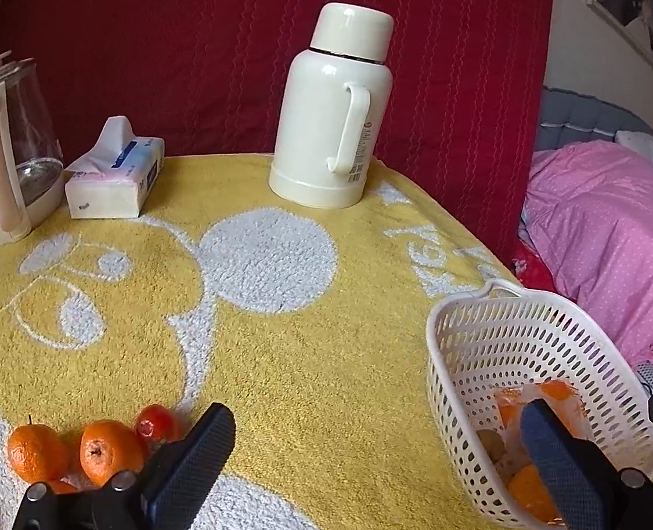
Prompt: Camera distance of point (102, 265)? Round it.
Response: about 27 cm

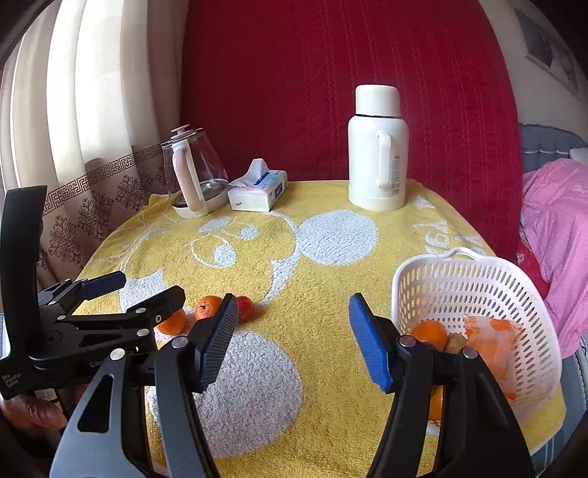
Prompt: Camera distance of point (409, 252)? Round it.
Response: about 30 cm

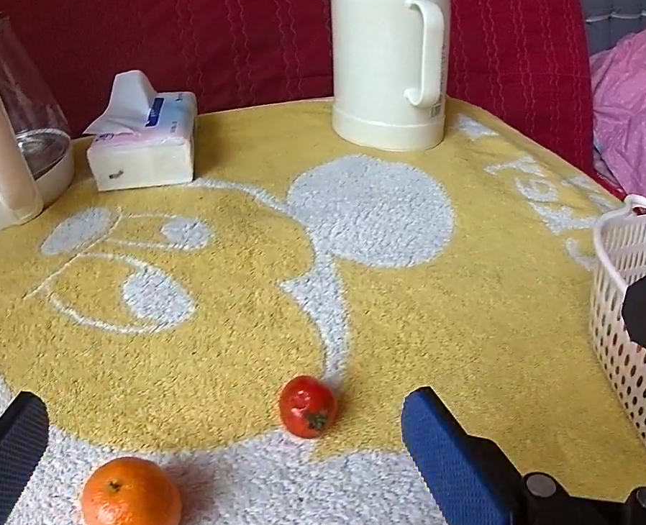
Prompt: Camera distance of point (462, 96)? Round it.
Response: about 95 cm

